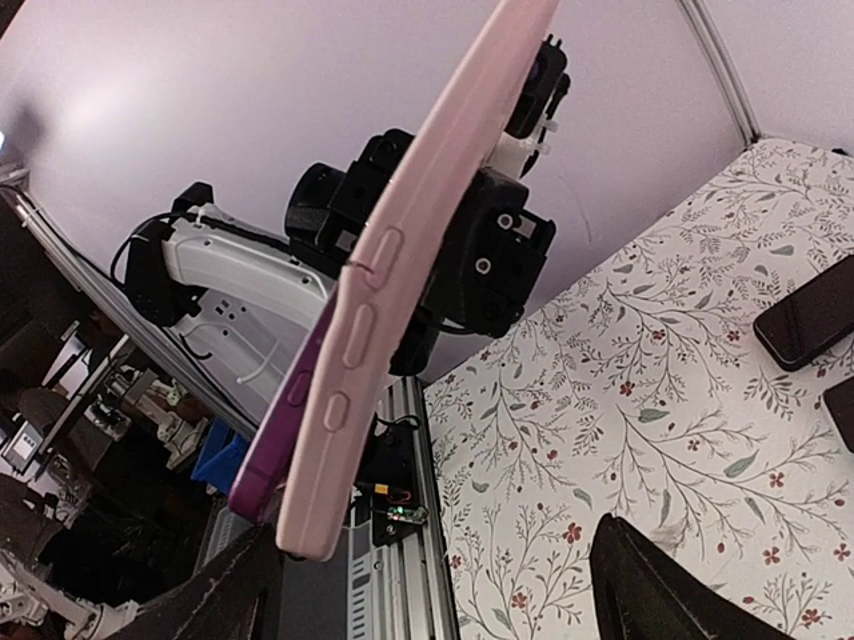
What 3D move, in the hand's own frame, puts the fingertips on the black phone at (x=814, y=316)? 35.5 centimeters right, 4.6 centimeters down and 22.2 centimeters forward.
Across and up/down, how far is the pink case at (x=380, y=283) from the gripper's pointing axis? 1.0 centimeters left and 5.9 centimeters up.
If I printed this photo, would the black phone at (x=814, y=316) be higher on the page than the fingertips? Yes.
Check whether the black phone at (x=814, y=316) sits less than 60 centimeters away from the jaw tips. Yes.
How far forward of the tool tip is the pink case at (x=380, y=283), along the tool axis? ~1.3 centimeters.
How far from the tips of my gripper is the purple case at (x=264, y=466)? ~4.3 centimeters.
